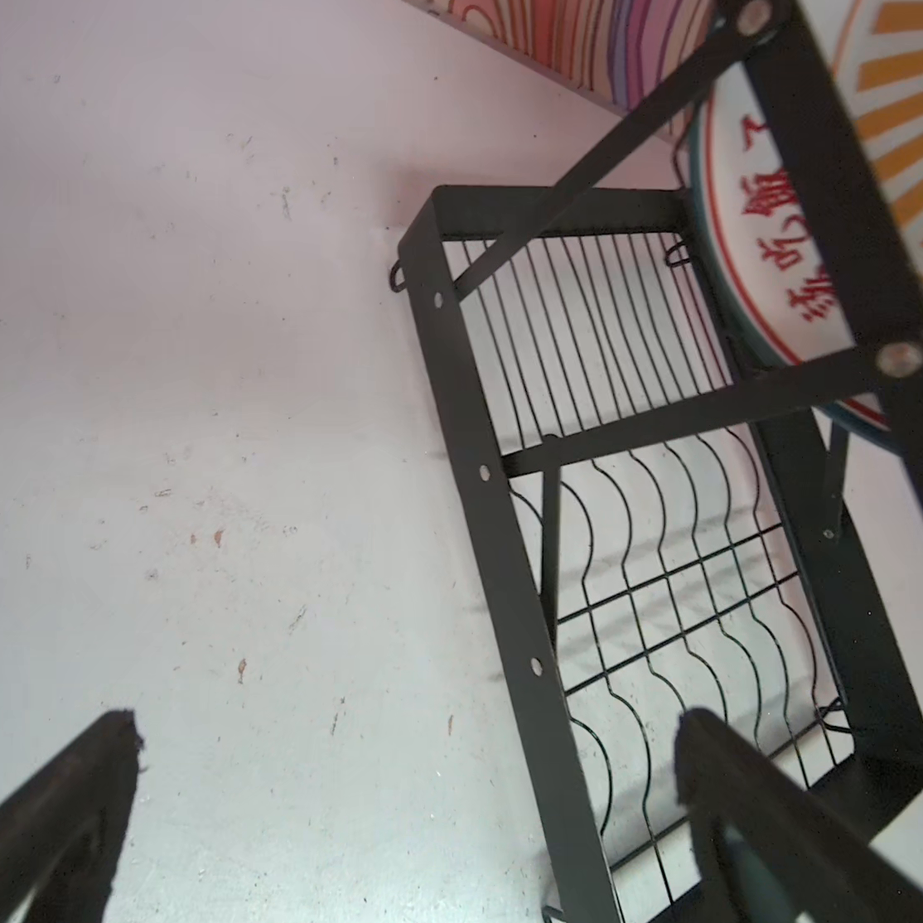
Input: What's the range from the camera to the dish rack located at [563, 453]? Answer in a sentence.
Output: I'd estimate 10 in.
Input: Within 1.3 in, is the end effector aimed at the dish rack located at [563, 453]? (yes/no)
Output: No
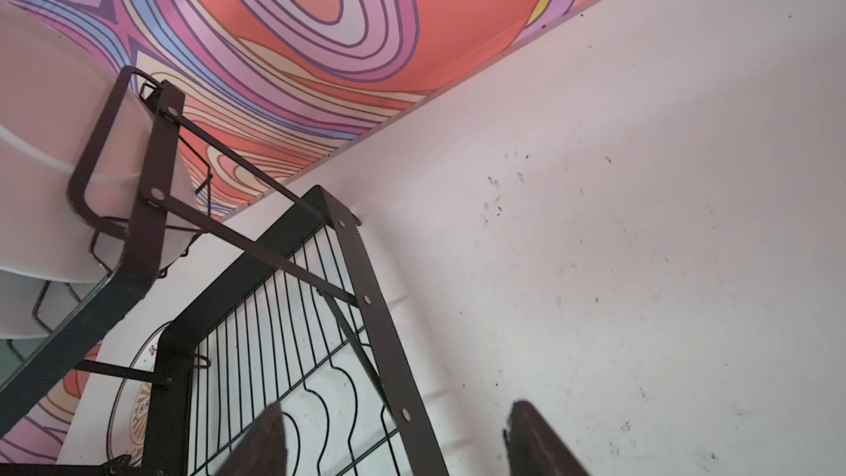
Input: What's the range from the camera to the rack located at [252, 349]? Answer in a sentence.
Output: I'd estimate 18 in.
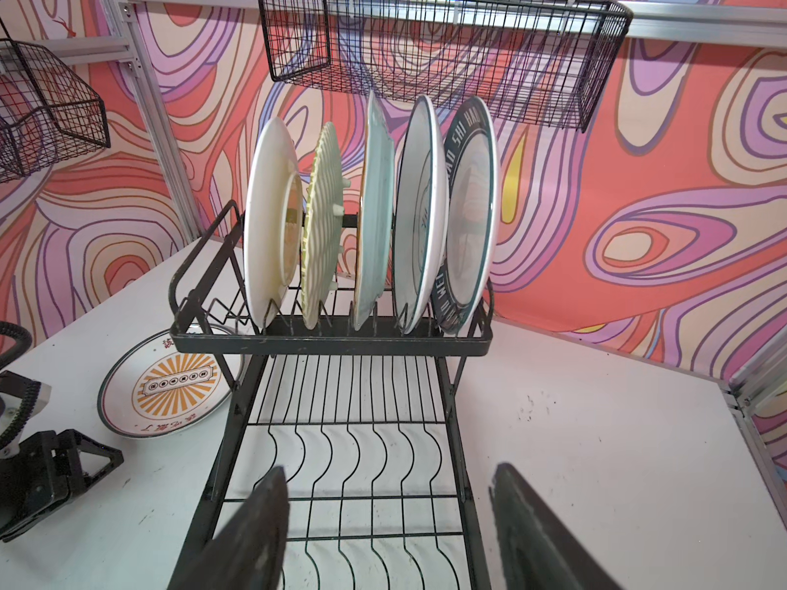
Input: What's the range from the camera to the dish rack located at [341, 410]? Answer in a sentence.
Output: I'd estimate 19 in.
